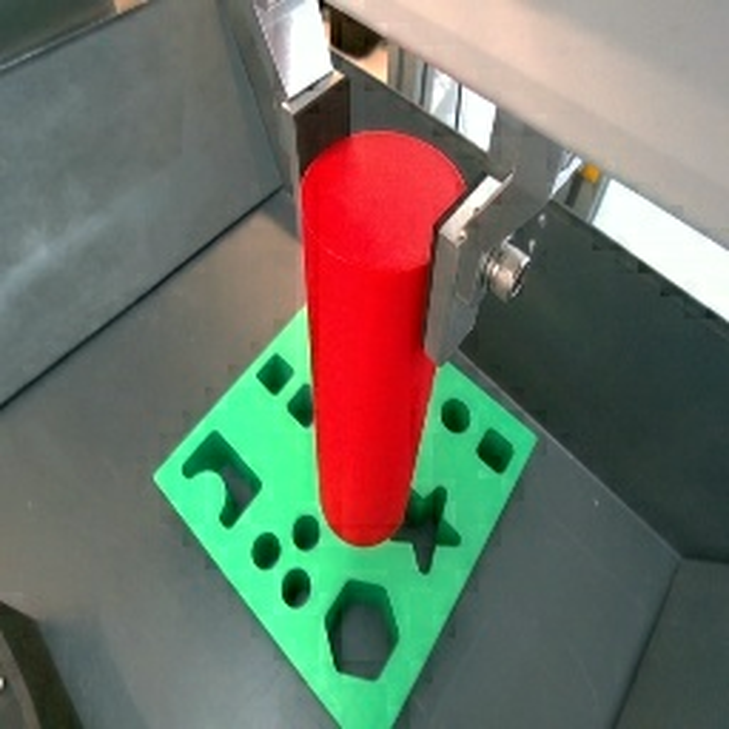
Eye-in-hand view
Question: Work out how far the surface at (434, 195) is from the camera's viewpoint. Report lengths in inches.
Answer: Approximately 5.4 inches.

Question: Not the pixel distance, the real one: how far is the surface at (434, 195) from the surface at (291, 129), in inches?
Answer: Roughly 1.8 inches.

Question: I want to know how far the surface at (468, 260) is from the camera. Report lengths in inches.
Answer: 4.5 inches or so.

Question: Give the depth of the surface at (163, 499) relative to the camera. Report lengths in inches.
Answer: It's about 16.1 inches away.

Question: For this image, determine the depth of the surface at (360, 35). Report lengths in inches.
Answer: It's 54.3 inches away.

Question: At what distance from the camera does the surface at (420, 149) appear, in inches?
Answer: About 5.8 inches from the camera.

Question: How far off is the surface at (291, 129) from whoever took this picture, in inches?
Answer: About 5.4 inches from the camera.

